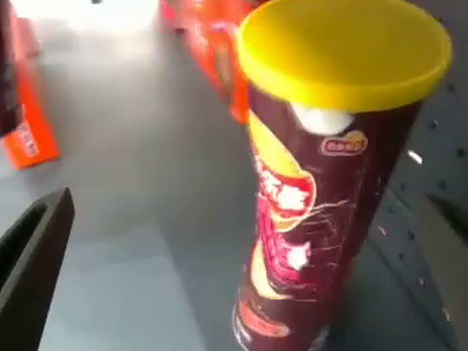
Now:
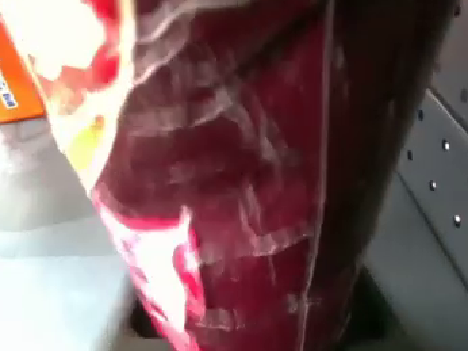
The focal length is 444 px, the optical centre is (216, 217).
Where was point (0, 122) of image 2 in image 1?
[22, 167]
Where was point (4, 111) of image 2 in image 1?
[26, 159]
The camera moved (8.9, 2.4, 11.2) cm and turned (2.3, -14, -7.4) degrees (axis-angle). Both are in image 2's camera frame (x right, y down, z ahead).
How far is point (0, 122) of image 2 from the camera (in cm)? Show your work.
Match in image 1: (22, 167)
Lens distortion: small
Without the rotation = (22, 167) rotated by (-2.3, 14, 7.4) degrees = (147, 172)
Parallax in x = 147 - 0 = 147 px
Pixels from centre = 147 - 216 = -69 px
Depth = (focal length · move right - pixels from centre · move ahead) / parallax = (444 · 8.9 - (-69) · 11.2) / 147 = (3951.6 - (-772.8)) / 147 = 4724.4 / 147 = 32.1 cm
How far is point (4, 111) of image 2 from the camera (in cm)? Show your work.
Match in image 1: (26, 159)
Lens distortion: small
Without the rotation = (26, 159) rotated by (-2.3, 14, 7.4) degrees = (152, 165)
Parallax in x = 152 - 4 = 148 px
Pixels from centre = 152 - 216 = -64 px
Depth = (focal length · move right - pixels from centre · move ahead) / parallax = (444 · 8.9 - (-64) · 11.2) / 148 = (3951.6 - (-716.8)) / 148 = 4668.4 / 148 = 31.5 cm
